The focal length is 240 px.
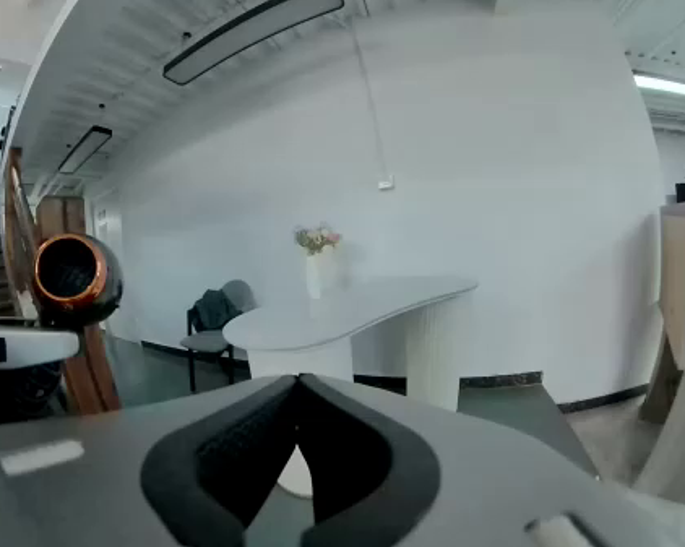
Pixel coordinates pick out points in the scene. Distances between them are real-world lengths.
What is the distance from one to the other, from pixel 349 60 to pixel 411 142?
734mm

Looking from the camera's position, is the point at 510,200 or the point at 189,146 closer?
the point at 510,200

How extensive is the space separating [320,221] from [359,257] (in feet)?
1.13

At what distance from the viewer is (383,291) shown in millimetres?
1186

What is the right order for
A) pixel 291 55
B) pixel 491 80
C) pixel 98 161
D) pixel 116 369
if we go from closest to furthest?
1. pixel 491 80
2. pixel 291 55
3. pixel 116 369
4. pixel 98 161

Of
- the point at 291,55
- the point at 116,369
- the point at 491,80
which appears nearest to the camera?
the point at 491,80

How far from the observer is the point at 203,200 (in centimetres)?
180.2

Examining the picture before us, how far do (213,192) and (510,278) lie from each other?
2.19 m

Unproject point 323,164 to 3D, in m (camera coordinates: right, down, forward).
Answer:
(-0.108, -0.709, 1.510)

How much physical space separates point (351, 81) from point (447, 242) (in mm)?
1199

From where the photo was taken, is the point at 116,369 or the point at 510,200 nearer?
the point at 510,200

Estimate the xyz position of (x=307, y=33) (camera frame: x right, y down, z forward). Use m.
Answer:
(-0.188, -1.787, 1.353)

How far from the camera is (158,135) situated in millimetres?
1859

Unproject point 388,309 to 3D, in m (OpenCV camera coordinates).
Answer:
(0.163, 0.125, 0.864)

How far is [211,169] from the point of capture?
5.705ft

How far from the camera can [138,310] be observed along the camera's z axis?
2285 millimetres

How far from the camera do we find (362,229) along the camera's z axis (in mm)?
1516

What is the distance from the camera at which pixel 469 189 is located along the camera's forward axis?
131.8 cm

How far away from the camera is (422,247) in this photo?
144.0 centimetres

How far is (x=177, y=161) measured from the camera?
1.82 m

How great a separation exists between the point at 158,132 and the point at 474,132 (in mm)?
2797

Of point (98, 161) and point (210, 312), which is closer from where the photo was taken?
point (210, 312)

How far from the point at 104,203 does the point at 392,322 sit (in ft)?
12.27
